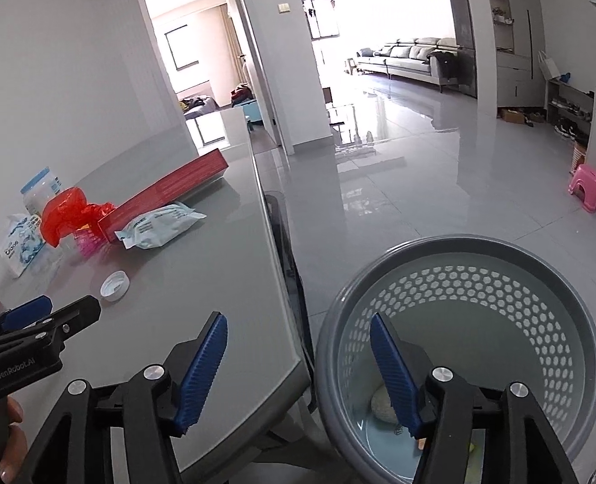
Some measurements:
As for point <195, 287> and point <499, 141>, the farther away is point <499, 141>.
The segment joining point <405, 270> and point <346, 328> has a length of 9.4 cm.
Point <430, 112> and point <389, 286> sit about 329.9 cm from each other.
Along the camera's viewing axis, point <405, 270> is 27.3 cm out.
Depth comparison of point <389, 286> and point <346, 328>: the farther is point <389, 286>.
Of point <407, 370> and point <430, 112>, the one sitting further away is point <430, 112>.
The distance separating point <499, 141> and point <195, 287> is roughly 282.4 cm.
